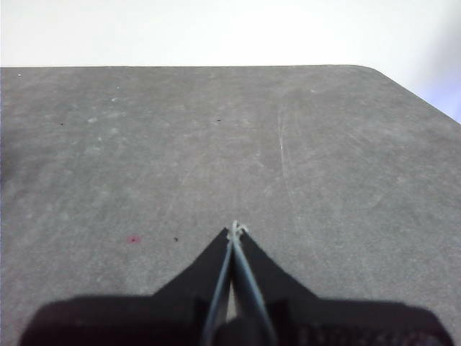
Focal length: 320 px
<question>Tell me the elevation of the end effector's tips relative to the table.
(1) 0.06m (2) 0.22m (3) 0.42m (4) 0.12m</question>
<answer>(4)</answer>
